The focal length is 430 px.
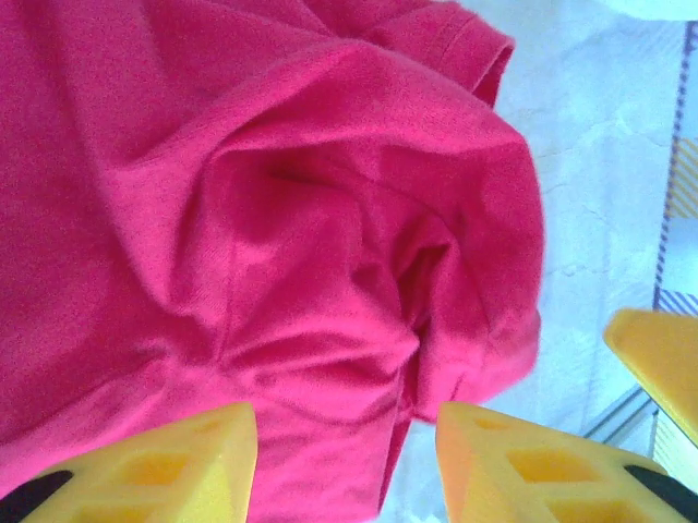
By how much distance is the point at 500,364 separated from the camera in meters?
0.16

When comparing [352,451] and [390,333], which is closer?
[390,333]

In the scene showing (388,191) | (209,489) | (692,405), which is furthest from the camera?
(388,191)

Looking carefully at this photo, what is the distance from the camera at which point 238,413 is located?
0.08 m

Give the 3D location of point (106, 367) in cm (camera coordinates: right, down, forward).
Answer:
(-7.2, 3.2, 12.9)

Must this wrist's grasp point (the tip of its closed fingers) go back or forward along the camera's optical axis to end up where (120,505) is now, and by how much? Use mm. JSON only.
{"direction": "back", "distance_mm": 35}

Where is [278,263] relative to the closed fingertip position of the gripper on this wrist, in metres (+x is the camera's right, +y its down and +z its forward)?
(-0.020, -0.035, 0.037)

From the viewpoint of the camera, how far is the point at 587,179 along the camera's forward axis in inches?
13.23

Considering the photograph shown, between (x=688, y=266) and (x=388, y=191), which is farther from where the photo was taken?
(x=688, y=266)

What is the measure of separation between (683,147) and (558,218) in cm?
26.7

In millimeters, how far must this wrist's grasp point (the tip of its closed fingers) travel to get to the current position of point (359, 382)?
60

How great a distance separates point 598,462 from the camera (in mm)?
64

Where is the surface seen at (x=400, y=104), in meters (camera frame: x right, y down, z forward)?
(0.017, -0.045, 0.122)

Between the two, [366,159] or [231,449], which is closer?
[231,449]

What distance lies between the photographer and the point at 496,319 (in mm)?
152

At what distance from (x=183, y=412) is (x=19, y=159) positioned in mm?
89

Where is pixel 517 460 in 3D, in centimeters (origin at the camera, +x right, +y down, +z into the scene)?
(2.9, 3.3, 7.0)

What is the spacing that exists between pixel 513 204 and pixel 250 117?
100 mm

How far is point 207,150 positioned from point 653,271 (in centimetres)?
50.4

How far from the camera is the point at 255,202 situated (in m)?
0.13

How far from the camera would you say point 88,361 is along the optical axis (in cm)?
12.8

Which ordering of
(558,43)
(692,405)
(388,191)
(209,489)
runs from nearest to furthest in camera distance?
(209,489)
(692,405)
(388,191)
(558,43)

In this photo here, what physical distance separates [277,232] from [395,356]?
0.06 m

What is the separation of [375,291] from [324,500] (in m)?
0.10

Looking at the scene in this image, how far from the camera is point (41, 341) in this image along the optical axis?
0.402 ft

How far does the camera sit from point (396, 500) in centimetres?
27.0

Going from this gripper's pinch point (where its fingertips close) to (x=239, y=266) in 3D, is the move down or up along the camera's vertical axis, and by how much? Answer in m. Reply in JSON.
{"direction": "up", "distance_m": 0.034}
